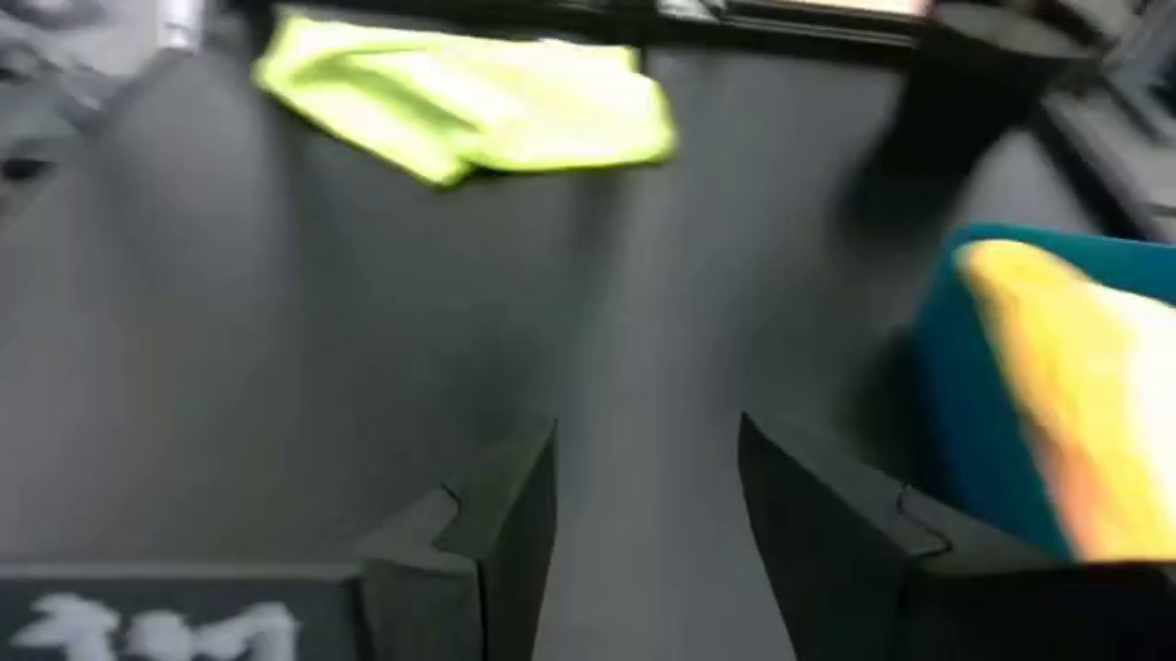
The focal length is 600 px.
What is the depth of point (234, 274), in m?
0.340
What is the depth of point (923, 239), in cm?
40.3
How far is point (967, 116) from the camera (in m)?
0.419
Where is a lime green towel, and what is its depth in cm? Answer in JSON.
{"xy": [451, 101], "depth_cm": 41.7}
